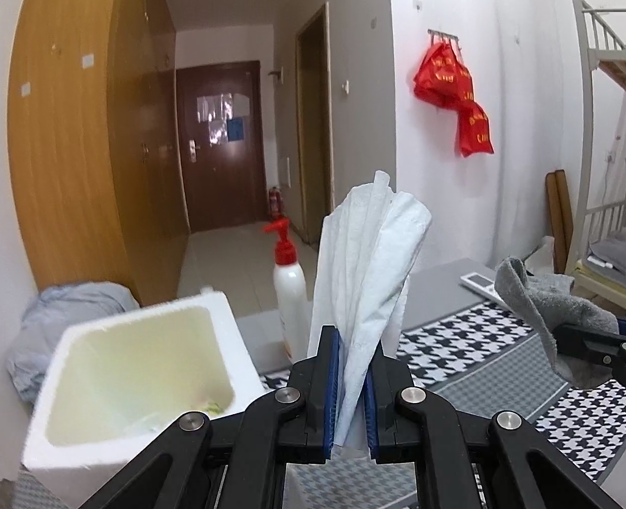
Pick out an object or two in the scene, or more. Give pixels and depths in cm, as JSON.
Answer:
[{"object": "folded white paper tissue", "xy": [372, 276], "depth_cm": 11.2}, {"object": "open white foam box", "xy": [144, 377], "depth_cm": 26.5}]

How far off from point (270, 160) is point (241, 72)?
46.51 inches

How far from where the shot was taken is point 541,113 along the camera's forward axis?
1540 millimetres

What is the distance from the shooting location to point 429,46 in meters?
1.19

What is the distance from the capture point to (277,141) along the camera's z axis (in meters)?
3.60

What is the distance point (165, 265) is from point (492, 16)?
2.67 meters

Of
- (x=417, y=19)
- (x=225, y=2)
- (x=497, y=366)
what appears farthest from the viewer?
(x=225, y=2)

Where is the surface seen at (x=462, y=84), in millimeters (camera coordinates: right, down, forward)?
(672, -796, 1173)

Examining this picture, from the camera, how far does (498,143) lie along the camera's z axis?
58.92 inches

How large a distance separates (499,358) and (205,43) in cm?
405.6

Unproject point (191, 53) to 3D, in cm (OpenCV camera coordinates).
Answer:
(-153.2, -236.3, 296.8)

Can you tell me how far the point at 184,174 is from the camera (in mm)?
3457

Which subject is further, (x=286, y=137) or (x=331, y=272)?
(x=286, y=137)

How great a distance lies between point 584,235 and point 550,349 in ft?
5.30

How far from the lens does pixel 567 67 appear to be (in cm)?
143.9

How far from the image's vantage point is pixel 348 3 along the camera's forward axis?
4.648 feet

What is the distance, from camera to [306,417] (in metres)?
0.07

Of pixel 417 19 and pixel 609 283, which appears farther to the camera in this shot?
pixel 417 19
